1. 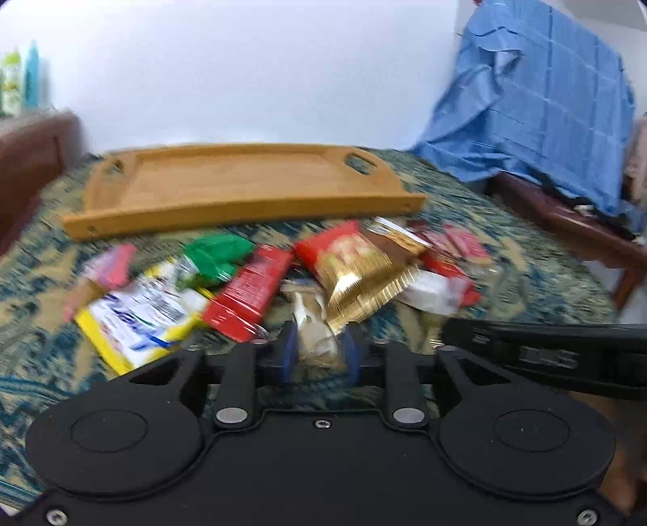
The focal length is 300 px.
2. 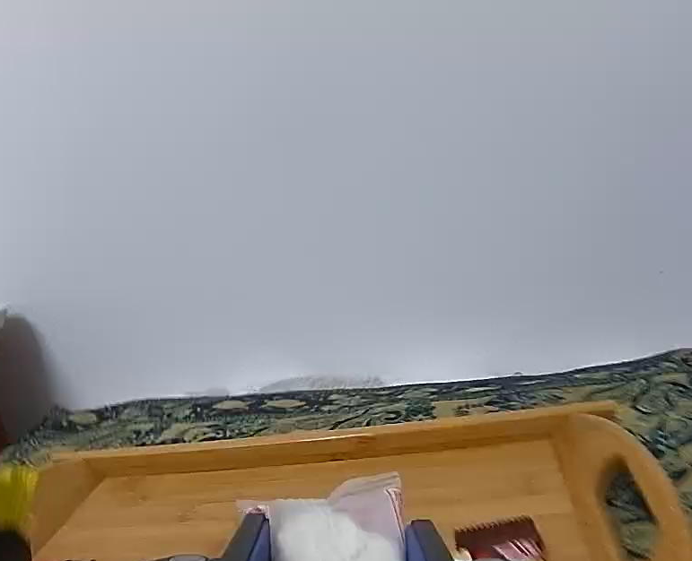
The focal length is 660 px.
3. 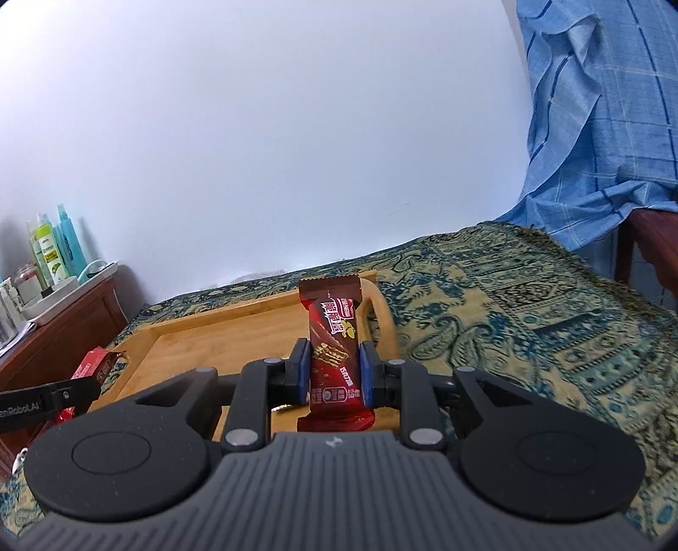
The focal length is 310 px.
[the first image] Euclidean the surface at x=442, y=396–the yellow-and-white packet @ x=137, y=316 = 16 centimeters
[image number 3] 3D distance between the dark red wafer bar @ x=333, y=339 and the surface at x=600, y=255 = 69 centimeters
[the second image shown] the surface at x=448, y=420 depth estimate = 40 centimeters
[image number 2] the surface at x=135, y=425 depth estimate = 58 centimeters
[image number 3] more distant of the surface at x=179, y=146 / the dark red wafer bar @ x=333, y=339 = The surface at x=179, y=146
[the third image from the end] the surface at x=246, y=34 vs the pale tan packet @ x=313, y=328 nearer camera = The pale tan packet @ x=313, y=328
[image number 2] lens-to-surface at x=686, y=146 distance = 57 centimeters
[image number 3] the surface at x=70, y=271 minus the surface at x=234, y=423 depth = 52 centimeters
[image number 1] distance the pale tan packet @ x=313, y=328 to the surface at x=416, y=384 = 9 centimeters
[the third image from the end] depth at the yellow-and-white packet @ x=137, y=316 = 15 centimeters
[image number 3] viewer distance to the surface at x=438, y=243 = 54 centimeters
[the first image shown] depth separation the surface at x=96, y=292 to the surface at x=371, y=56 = 52 centimeters
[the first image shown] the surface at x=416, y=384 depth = 7 centimeters
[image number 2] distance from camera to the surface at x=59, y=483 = 40 centimeters
